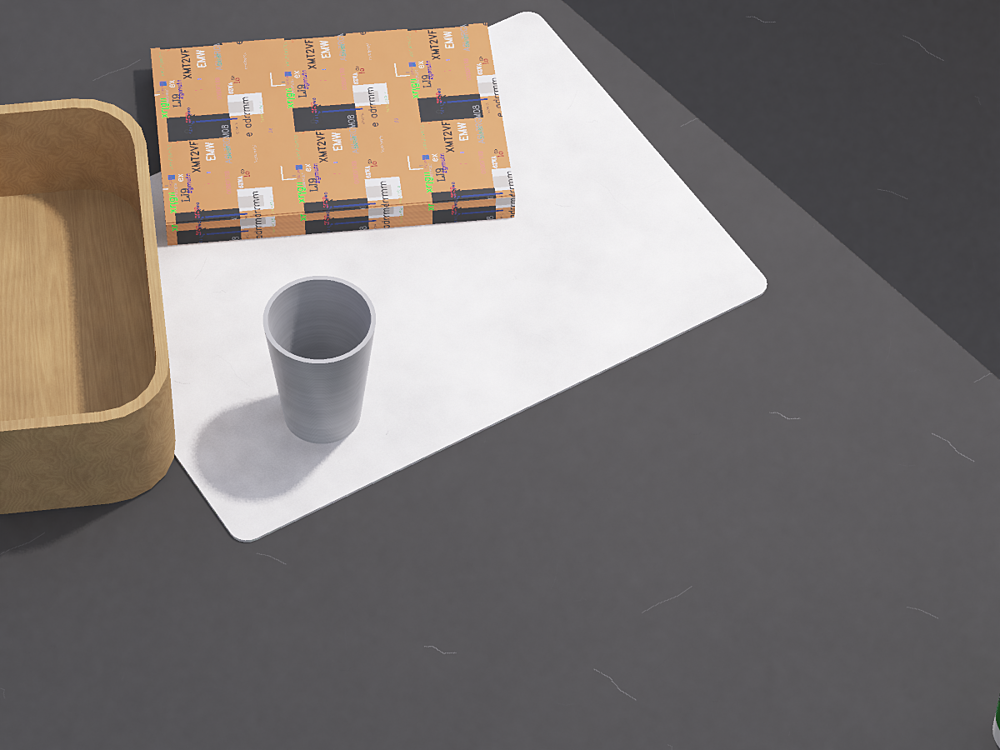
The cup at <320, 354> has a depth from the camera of 237 cm.
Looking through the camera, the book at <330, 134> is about 250 cm away.
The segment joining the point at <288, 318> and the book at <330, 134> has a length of 20 cm.
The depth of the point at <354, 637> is 228 cm.
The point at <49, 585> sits 230 cm from the camera.
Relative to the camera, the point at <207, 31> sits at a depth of 258 cm.
